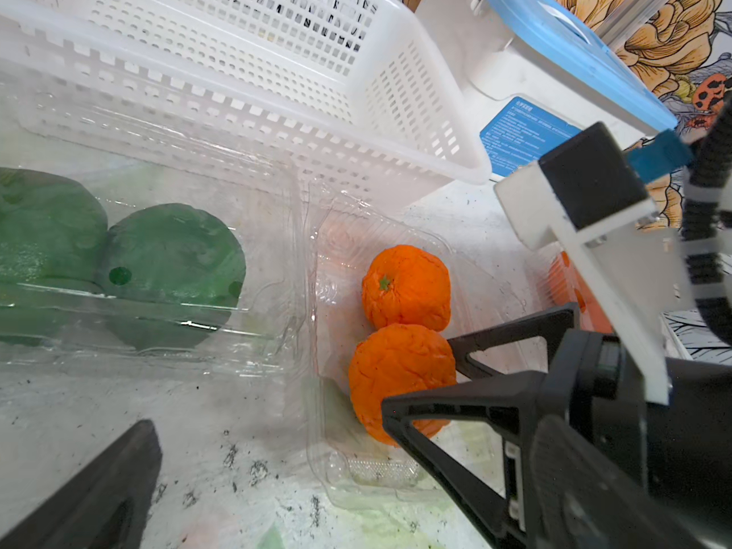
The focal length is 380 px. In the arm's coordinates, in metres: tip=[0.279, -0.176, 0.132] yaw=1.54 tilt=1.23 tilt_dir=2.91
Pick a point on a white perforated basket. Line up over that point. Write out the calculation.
White perforated basket: pixel (256, 41)
Where the gripper would land: (220, 507)
Error right in the picture ≈ -0.047 m (measured in the arm's xy plane; from this camera angle, the point appears right of the landing spot)
Error up in the picture ≈ 0.383 m
Picture right, in the arm's axes = (cos(yaw), sin(yaw)) = (cos(1.54), sin(1.54)) = (0.031, 1.000)
Picture up, in the arm's axes = (-sin(yaw), cos(yaw)) = (-1.000, 0.031)
Move = error right × picture right + error up × picture up = -0.047 × (0.031, 1.000) + 0.383 × (-1.000, 0.031) = (-0.384, -0.035) m
New position = tip + move = (0.279, -0.176) + (-0.384, -0.035) = (-0.105, -0.211) m
Length of the move = √((-0.384)² + (-0.035)²) = 0.386 m
Lined up to begin with (within 0.02 m)? 0.386 ≥ 0.02, so no
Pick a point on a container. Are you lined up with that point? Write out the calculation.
Container: pixel (5, 117)
Where the gripper would land: (220, 507)
Error right in the picture ≈ -0.166 m
Error up in the picture ≈ 0.173 m
Picture right, in the arm's axes = (cos(yaw), sin(yaw)) = (cos(1.54), sin(1.54)) = (0.031, 1.000)
Picture up, in the arm's axes = (-sin(yaw), cos(yaw)) = (-1.000, 0.031)
Move = error right × picture right + error up × picture up = -0.166 × (0.031, 1.000) + 0.173 × (-1.000, 0.031) = (-0.178, -0.161) m
New position = tip + move = (0.279, -0.176) + (-0.178, -0.161) = (0.101, -0.337) m
Length of the move = √((-0.178)² + (-0.161)²) = 0.240 m
Lined up (within 0.02 m)? 0.240 ≥ 0.02, so no
